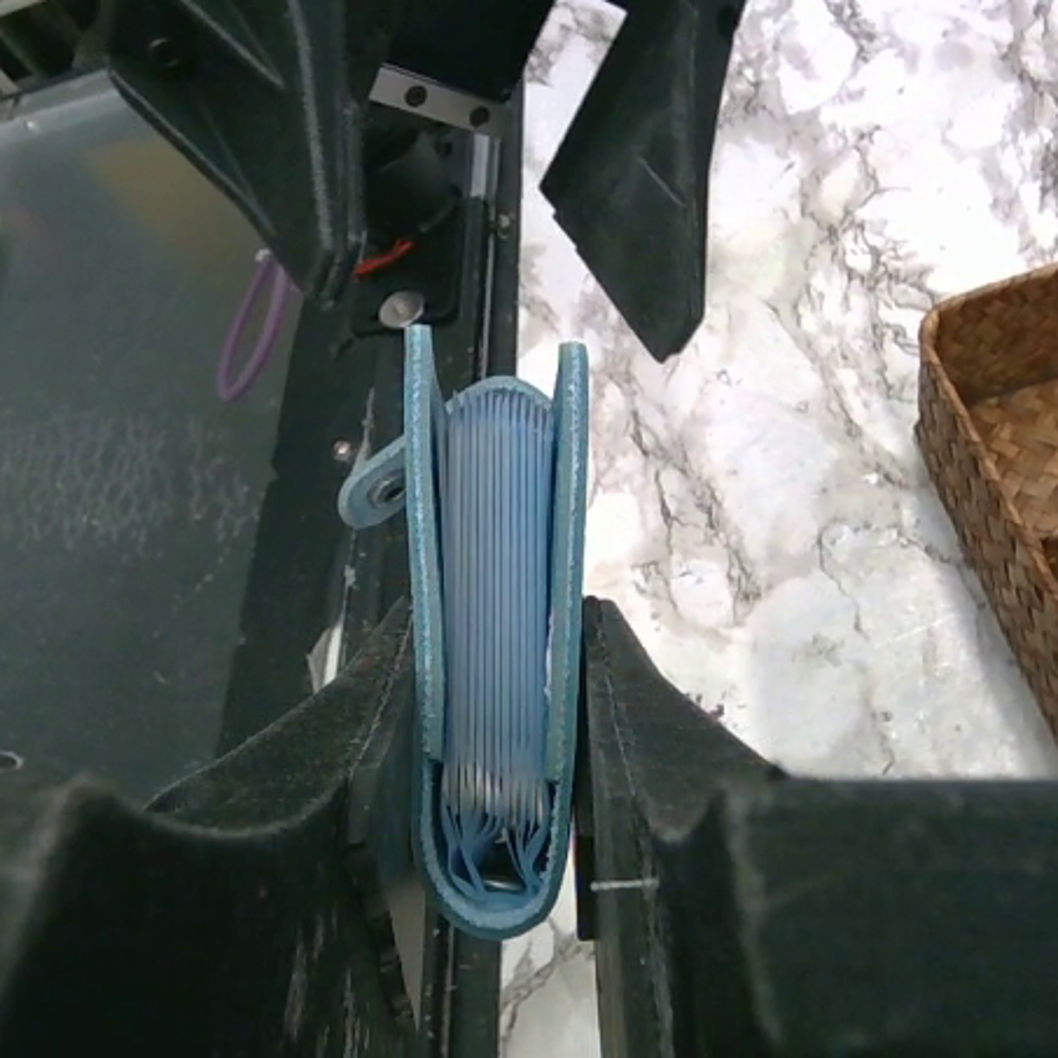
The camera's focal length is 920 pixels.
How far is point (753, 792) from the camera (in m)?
0.04
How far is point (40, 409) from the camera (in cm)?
63.4
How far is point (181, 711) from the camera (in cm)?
46.7
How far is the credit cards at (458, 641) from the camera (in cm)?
11.5
